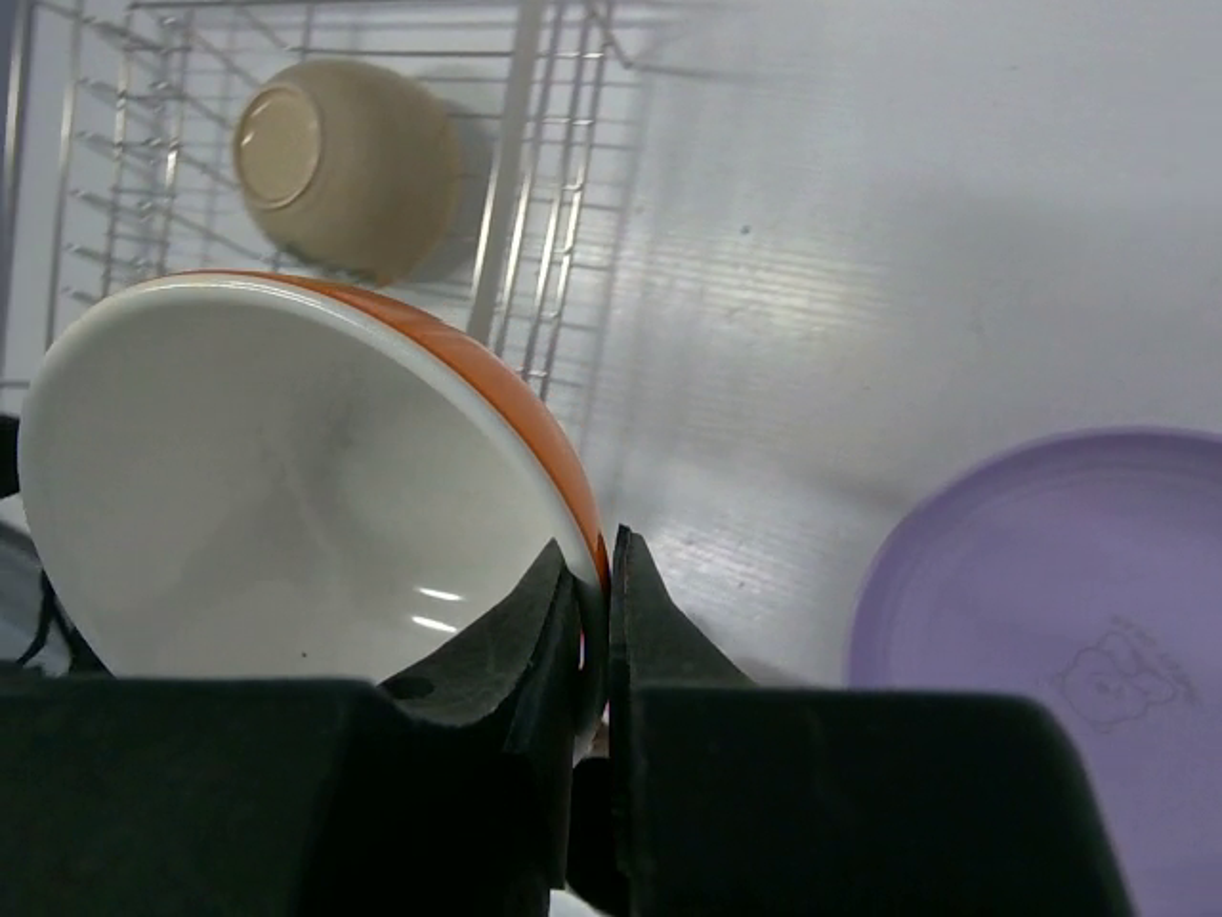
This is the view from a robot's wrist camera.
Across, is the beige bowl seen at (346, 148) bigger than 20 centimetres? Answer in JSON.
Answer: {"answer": false}
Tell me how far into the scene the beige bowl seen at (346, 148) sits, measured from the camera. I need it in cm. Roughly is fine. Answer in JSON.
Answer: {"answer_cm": 34}
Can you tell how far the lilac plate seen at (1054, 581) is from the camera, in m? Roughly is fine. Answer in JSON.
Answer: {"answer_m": 0.29}
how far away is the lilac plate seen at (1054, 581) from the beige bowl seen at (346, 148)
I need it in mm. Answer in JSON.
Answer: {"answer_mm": 353}
